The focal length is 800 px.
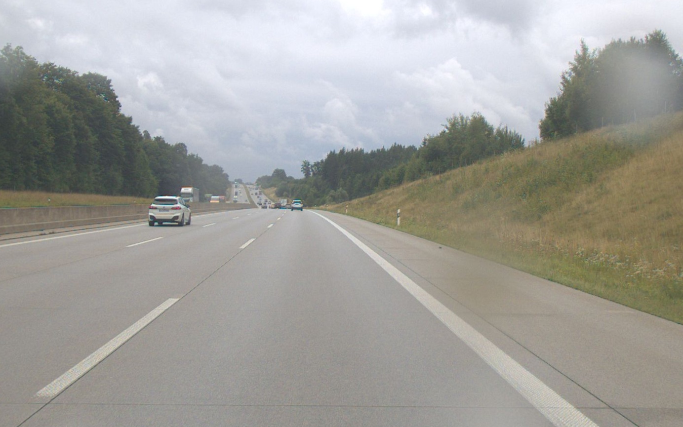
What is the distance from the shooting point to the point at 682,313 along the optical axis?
10.7 metres

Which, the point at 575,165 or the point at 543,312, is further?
the point at 575,165

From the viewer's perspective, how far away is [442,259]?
20.6 meters

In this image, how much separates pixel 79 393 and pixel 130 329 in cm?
299

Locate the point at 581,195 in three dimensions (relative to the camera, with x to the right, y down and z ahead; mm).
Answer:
(10853, -791, 36207)

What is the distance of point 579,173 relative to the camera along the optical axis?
141 ft

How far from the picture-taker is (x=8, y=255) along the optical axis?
20.2 m

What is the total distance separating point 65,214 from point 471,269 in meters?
25.0

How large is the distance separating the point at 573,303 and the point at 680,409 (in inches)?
236

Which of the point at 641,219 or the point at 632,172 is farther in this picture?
the point at 632,172

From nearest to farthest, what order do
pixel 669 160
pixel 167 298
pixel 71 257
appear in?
pixel 167 298 → pixel 71 257 → pixel 669 160

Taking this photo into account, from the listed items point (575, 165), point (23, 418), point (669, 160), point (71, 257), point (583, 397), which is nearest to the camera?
point (23, 418)

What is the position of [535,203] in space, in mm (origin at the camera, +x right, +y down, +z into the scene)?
(9276, -465, 38251)

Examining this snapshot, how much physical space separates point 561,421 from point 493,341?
3.20 meters

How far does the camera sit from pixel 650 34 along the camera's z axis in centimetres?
7210

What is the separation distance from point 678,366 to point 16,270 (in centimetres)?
1298

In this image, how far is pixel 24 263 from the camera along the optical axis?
1756cm

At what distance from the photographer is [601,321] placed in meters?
10.4

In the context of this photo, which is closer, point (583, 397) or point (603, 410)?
point (603, 410)

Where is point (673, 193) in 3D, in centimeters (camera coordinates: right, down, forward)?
(1140, -65, 2749)

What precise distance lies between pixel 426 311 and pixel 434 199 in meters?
60.2

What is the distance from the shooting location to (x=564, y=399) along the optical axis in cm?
626

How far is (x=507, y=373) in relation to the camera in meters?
7.12
